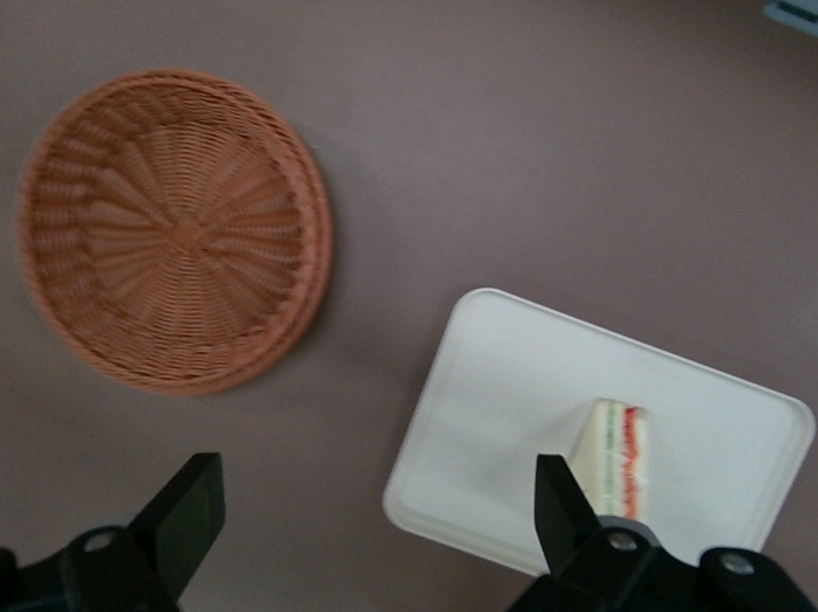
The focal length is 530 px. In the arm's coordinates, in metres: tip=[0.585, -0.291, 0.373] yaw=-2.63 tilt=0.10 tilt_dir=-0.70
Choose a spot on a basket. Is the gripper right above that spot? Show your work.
Basket: pixel (174, 222)
Where the gripper would land: (422, 316)
Gap right in the picture ≈ -0.239 m
Gap up in the picture ≈ 0.097 m
Picture right, in the arm's axes = (cos(yaw), sin(yaw)) = (cos(-2.63), sin(-2.63)) = (-0.872, -0.490)
Picture up, in the arm's axes = (-sin(yaw), cos(yaw)) = (0.490, -0.872)
Move = gap right × picture right + gap up × picture up = -0.239 × (-0.872, -0.490) + 0.097 × (0.490, -0.872) = (0.256, 0.033) m
Target = tip + move = (0.585, -0.291) + (0.256, 0.033) = (0.841, -0.258) m
Distance to move = √(0.256² + 0.033²) = 0.258 m
Lined up (within 0.02 m)? 0.258 ≥ 0.02, so no
